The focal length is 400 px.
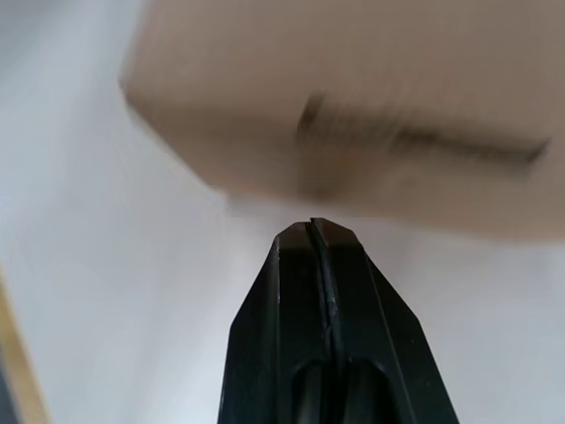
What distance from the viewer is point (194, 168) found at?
101 mm

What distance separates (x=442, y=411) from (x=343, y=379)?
14 mm

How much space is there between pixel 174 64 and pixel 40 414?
3.96 inches

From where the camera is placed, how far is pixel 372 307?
0.063m

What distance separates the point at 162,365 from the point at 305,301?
59 millimetres

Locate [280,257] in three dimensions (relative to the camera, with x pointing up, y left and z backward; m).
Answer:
(-0.008, 0.000, -0.070)

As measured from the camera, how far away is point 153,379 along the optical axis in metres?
0.104

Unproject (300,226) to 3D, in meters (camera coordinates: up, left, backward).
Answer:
(-0.003, -0.004, -0.081)

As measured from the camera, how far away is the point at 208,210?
0.356 feet

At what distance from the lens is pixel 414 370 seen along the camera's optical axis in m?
0.058

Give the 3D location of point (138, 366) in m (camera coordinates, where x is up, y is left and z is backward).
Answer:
(-0.040, 0.038, -0.105)

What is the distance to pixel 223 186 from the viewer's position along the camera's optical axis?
0.347ft

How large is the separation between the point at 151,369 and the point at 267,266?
0.054 metres

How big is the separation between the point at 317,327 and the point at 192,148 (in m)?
0.043

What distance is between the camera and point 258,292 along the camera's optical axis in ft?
0.226

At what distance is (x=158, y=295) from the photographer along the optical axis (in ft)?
0.354

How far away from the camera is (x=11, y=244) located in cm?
11.6
